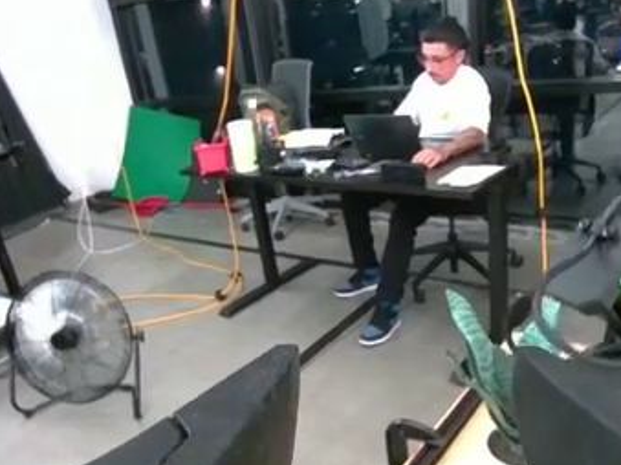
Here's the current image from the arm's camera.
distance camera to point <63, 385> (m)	2.388
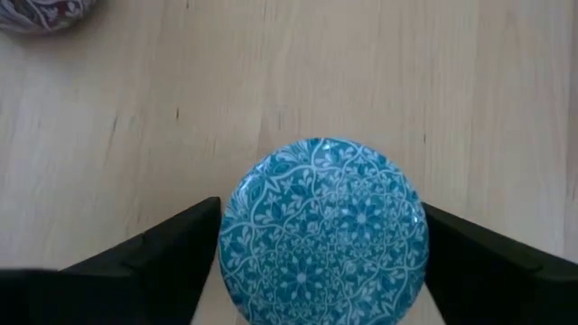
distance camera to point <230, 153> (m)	0.120
